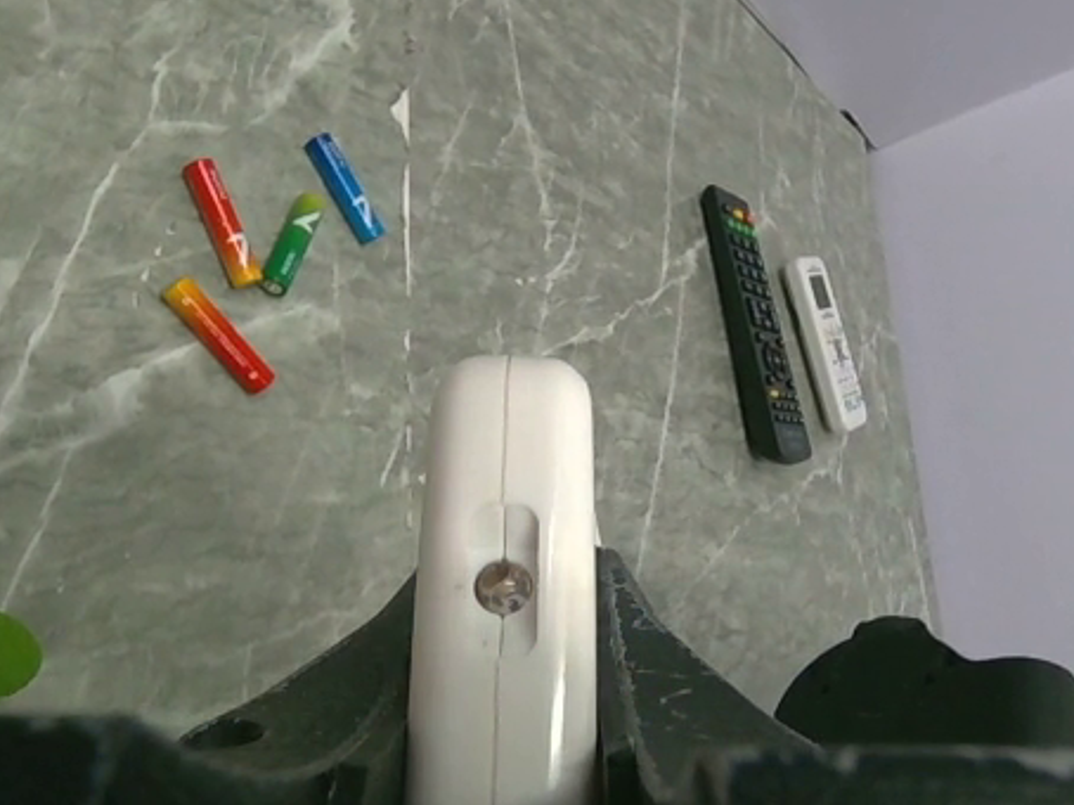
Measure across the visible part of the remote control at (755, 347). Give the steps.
Real span ~ 18.5 cm
Opposite edges: (717, 189), (784, 462)
Apparent span = sqrt((784 - 717)**2 + (462 - 189)**2) = 281 px
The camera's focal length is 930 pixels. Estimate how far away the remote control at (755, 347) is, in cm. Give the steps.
Depth = focal length * real span / apparent span = 930 * 18.5 / 281 = 61.2 cm
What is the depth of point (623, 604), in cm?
11.5
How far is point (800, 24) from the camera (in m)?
0.814
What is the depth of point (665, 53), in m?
0.616
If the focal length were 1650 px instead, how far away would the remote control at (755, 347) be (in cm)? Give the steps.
Depth = focal length * real span / apparent span = 1650 * 18.5 / 281 = 108.6 cm
